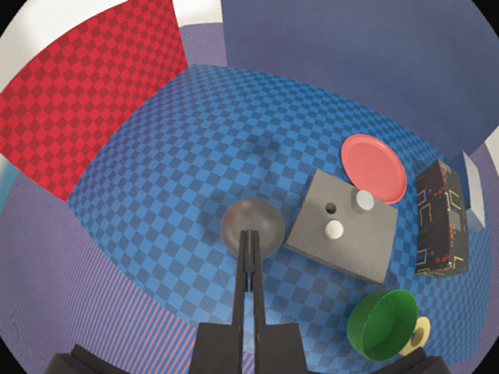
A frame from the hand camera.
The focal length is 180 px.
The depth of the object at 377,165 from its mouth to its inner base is 0.7cm.
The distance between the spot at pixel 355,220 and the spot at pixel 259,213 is 12.7cm.
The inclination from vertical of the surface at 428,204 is 0°.
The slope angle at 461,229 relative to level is 0°.
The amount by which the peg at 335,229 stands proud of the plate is 0.6cm.
